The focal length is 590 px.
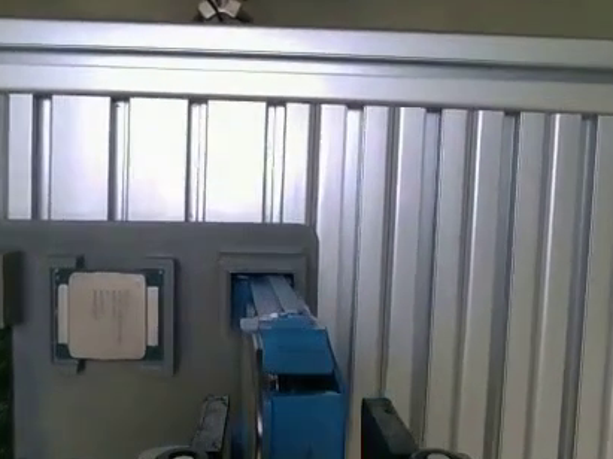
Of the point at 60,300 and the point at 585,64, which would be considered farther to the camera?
the point at 585,64

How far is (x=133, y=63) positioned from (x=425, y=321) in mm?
199

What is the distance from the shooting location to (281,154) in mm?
298

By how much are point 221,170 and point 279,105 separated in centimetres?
4.4

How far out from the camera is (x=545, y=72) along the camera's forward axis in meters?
0.309

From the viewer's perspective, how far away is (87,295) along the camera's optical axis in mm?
271

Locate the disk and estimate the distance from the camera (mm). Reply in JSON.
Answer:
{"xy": [293, 383], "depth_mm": 145}

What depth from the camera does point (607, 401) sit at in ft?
1.050

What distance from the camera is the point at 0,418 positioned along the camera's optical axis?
0.273 meters

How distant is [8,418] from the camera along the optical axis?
0.919 ft

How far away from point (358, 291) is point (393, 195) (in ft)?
0.170

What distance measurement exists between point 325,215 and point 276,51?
8.6 cm

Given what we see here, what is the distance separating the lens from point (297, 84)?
0.971 feet

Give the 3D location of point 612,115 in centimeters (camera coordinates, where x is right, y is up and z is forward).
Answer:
(15.6, 5.8, 31.4)

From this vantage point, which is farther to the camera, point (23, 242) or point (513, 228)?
point (513, 228)

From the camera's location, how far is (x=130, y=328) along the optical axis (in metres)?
0.274

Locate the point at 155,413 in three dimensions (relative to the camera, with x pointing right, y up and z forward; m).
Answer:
(-0.077, -0.094, 0.292)
